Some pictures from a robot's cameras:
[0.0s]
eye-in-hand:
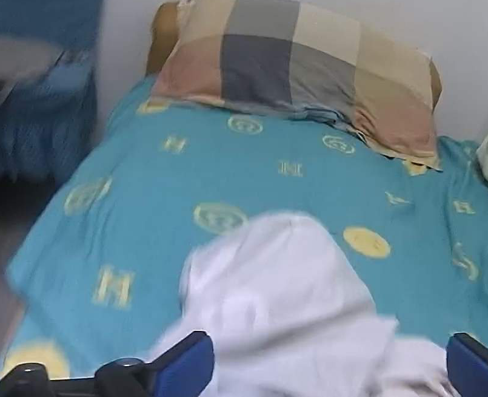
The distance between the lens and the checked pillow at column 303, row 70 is one hundred seven centimetres.
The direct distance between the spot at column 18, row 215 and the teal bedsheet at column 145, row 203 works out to eighty centimetres.
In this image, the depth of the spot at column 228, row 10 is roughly one hundred nine centimetres.
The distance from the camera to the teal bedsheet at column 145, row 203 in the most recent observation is sixty-two centimetres.
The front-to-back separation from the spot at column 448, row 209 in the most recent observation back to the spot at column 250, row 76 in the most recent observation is twenty-two centimetres.
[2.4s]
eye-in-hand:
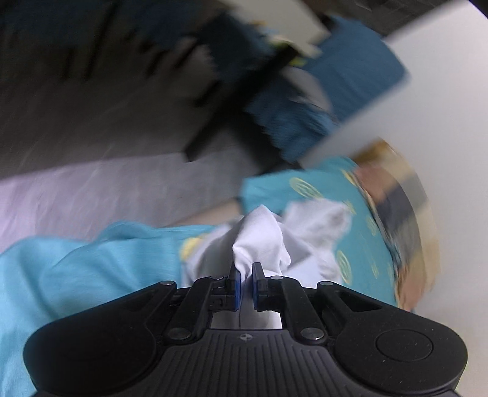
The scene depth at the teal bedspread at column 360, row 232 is sixty-four centimetres.
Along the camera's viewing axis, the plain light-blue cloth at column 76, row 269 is seventeen centimetres out.
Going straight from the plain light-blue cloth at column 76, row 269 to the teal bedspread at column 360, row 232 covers sixty-nine centimetres.
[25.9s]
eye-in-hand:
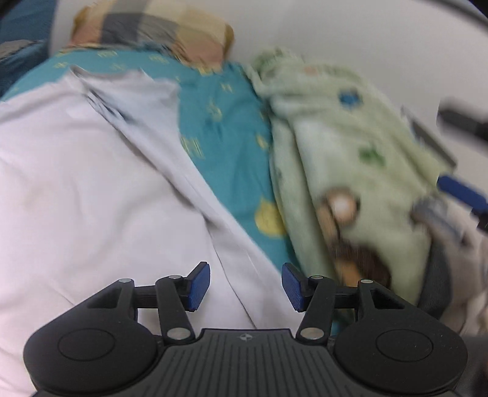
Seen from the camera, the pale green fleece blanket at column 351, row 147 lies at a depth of twenty-eight centimetres.
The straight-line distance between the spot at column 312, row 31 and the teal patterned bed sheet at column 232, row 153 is ninety-eight centimetres.
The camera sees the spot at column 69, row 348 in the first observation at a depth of thirty-eight centimetres.
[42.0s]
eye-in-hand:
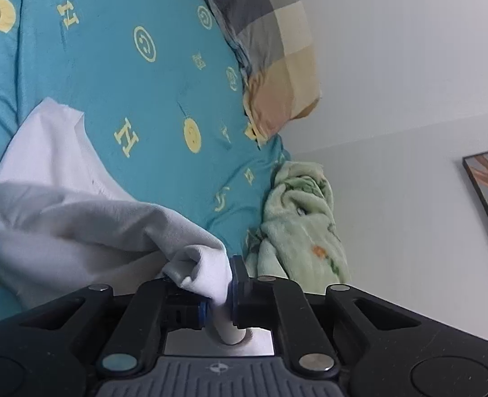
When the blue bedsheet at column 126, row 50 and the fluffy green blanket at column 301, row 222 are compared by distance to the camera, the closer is the blue bedsheet.
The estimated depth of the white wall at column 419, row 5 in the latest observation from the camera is one hundred nine centimetres.
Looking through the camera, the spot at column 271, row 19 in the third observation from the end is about thirty-three centimetres away.
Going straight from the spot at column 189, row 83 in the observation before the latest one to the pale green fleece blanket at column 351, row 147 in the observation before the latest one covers fifty-four centimetres.
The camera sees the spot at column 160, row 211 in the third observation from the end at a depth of seventy-one centimetres.
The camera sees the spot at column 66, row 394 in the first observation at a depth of nine centimetres.
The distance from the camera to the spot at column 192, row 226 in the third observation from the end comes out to twenty-eight centimetres.
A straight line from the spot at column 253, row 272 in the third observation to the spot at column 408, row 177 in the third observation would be twenty-six centimetres long.
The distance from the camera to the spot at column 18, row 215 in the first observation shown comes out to one hundred twenty-two centimetres.
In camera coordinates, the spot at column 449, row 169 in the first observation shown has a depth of one hundred two centimetres.
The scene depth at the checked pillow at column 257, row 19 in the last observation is ninety-nine centimetres.
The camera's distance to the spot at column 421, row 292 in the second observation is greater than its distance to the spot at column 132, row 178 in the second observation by eleven centimetres.
